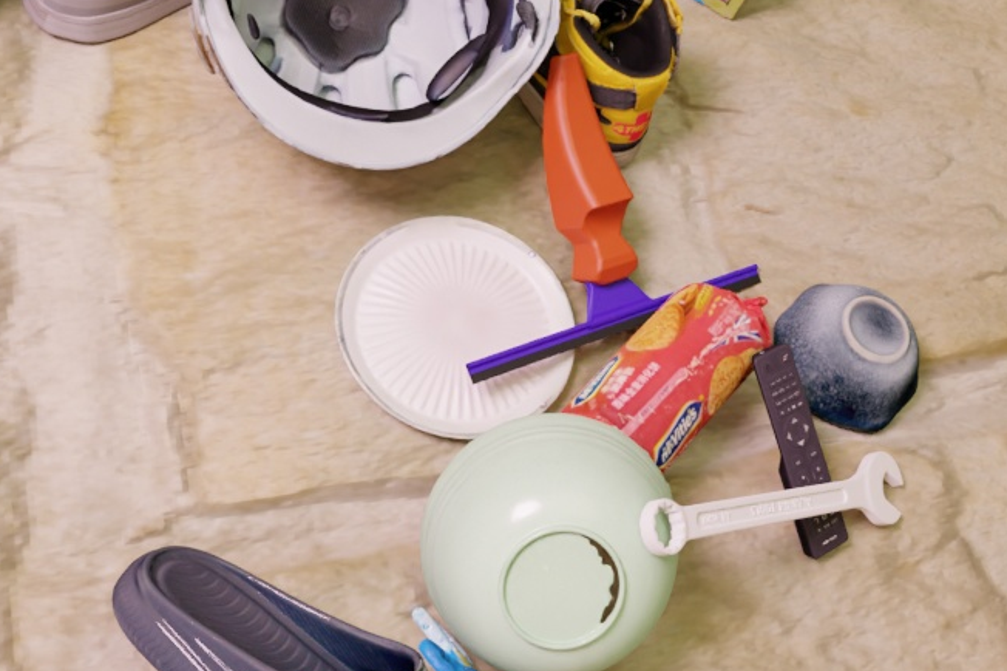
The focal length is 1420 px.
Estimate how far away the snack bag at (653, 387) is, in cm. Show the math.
Opposite edges: (764, 298), (633, 441)
Physical size ≈ 12.3 cm
Size in the image = √((764 - 633)² + (441 - 298)²) = 194 px
Depth = focal length × physical size / size in the image = 1420 × 12.3 / 194 = 90.0 cm
